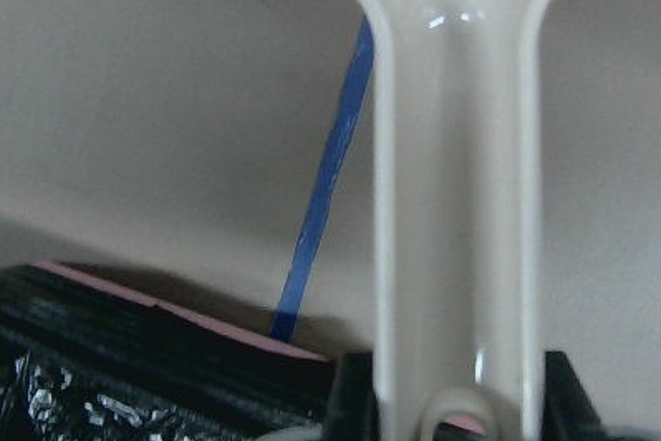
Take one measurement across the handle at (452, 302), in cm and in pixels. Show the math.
Actual span ≈ 2.9 cm
Edges: (379, 302), (538, 302)
Span in the image = 538 - 379 = 159 px
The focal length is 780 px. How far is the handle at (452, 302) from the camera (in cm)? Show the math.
Distance from the camera = focal length * actual span / span in the image = 780 * 2.9 / 159 = 14.2 cm
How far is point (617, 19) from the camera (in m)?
0.358
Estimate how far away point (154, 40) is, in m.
0.354
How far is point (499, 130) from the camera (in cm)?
14.9
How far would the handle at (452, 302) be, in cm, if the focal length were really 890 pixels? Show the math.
Distance from the camera = focal length * actual span / span in the image = 890 * 2.9 / 159 = 16.2 cm
